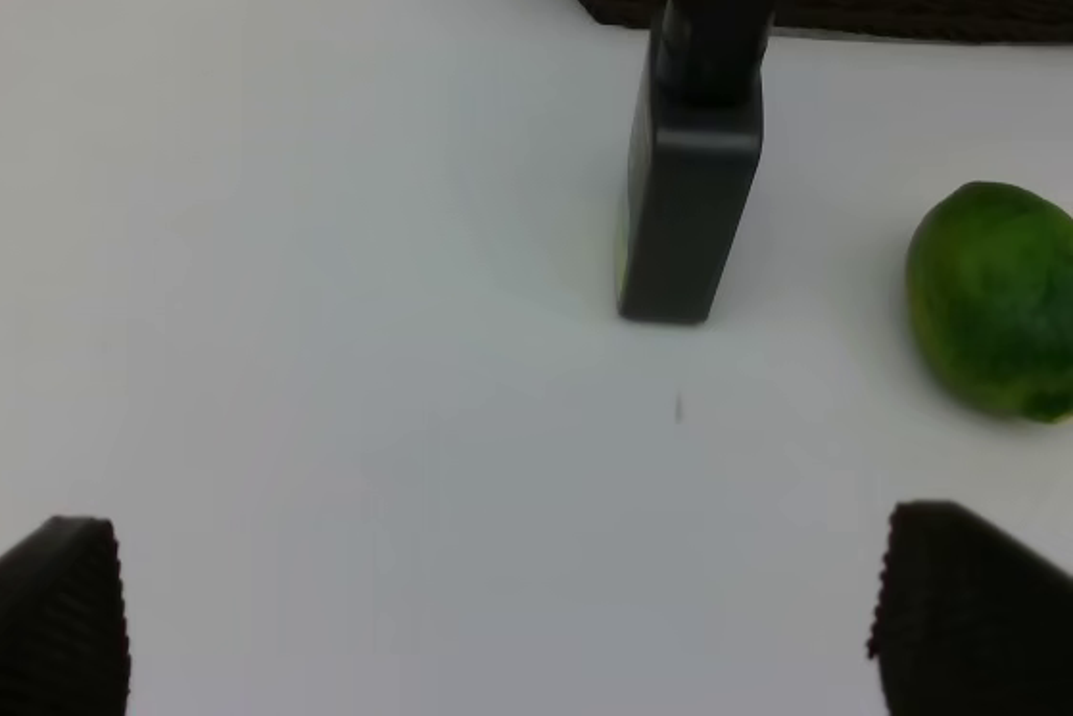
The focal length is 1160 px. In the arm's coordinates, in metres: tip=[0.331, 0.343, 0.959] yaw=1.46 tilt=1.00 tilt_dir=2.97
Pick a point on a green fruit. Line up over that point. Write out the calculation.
Green fruit: pixel (997, 298)
Where the gripper would land: below the image
Gap right in the image ≈ 0.188 m
Gap up in the image ≈ 0.157 m
Image right, in the arm's axes = (cos(yaw), sin(yaw)) = (cos(1.46), sin(1.46)) = (0.111, 0.994)
Image up, in the arm's axes = (-sin(yaw), cos(yaw)) = (-0.994, 0.111)
Move = gap right × image right + gap up × image up = 0.188 × (0.111, 0.994) + 0.157 × (-0.994, 0.111) = (-0.135, 0.204) m
Goal = tip + move = (0.331, 0.343) + (-0.135, 0.204) = (0.196, 0.547) m
Length of the move = √((-0.135)² + 0.204²) = 0.245 m
Lined up before moving (within 0.02 m)? 0.245 ≥ 0.02, so no
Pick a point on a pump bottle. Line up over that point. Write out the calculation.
Pump bottle: pixel (690, 179)
Where the gripper would land: below the image
Gap right in the image ≈ 0.081 m
Gap up in the image ≈ 0.176 m
Image right, in the arm's axes = (cos(yaw), sin(yaw)) = (cos(1.46), sin(1.46)) = (0.111, 0.994)
Image up, in the arm's axes = (-sin(yaw), cos(yaw)) = (-0.994, 0.111)
Move = gap right × image right + gap up × image up = 0.081 × (0.111, 0.994) + 0.176 × (-0.994, 0.111) = (-0.166, 0.100) m
Goal = tip + move = (0.331, 0.343) + (-0.166, 0.100) = (0.165, 0.443) m
Length of the move = √((-0.166)² + 0.100²) = 0.194 m
Lined up before moving (within 0.02 m)? 0.194 ≥ 0.02, so no
